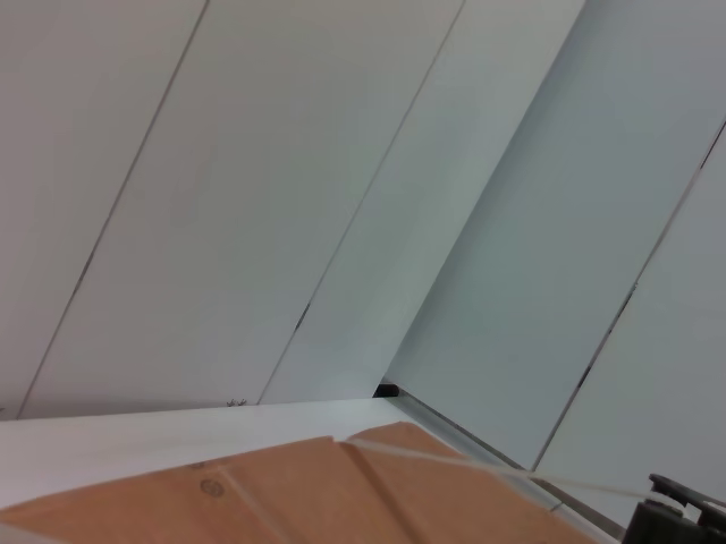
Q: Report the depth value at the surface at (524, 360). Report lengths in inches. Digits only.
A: 45.5
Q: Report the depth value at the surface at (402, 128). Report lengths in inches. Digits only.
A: 34.4
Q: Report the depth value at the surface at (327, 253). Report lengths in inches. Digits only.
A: 34.0
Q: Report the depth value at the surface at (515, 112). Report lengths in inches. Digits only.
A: 43.7
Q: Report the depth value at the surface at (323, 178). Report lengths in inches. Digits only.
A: 31.0
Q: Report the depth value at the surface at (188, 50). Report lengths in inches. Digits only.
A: 22.8
